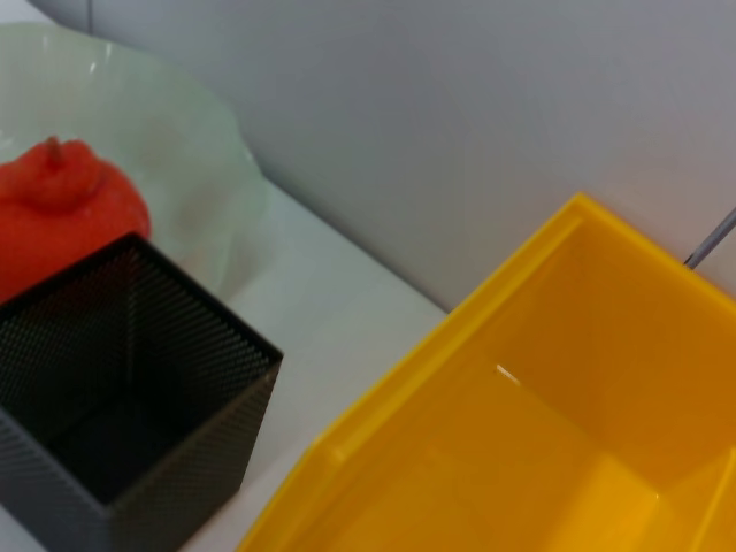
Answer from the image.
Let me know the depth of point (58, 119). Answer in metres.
It's about 0.395 metres away.
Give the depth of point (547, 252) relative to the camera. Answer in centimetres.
Close to 28.7 centimetres.
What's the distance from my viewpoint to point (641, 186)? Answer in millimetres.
I'd say 303 millimetres.
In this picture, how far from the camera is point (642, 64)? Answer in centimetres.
Its depth is about 28.0 centimetres.
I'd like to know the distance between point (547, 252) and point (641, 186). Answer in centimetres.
Close to 5.5 centimetres.
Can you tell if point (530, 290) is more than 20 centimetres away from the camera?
Yep
